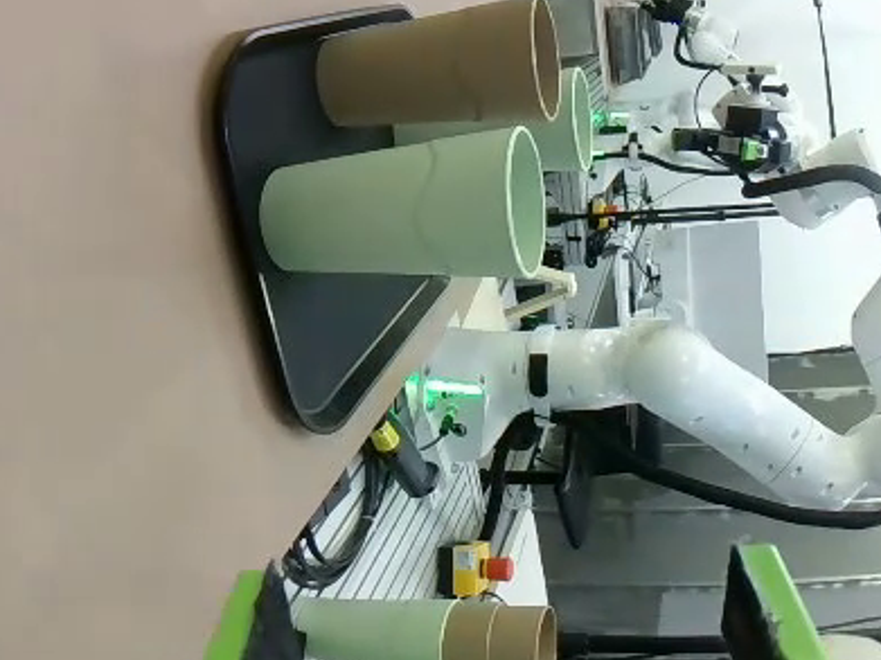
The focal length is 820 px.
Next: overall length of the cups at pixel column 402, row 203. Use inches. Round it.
around 7 inches
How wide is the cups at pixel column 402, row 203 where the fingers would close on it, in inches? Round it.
around 3 inches
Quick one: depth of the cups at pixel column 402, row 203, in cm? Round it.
around 43 centimetres
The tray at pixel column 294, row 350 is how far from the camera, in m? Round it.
around 0.52 metres
